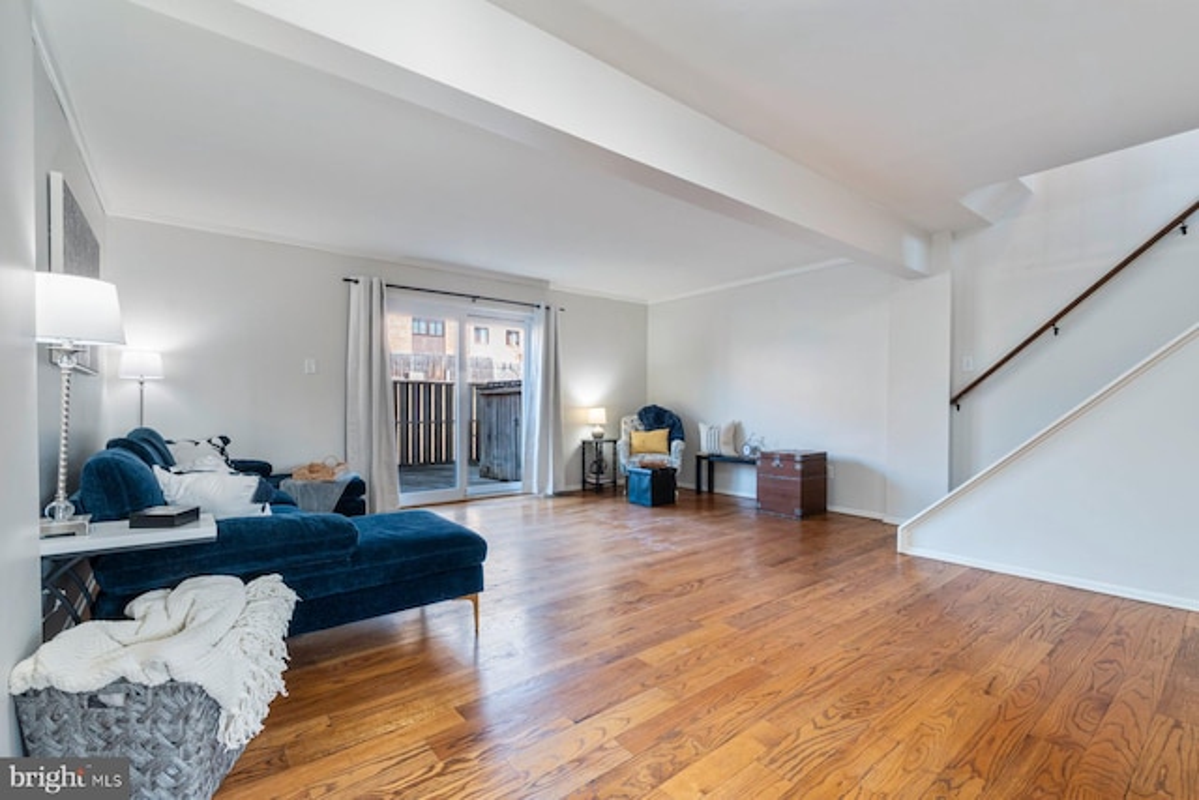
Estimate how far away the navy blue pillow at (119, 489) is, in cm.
192.6
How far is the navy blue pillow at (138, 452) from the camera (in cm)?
276.3
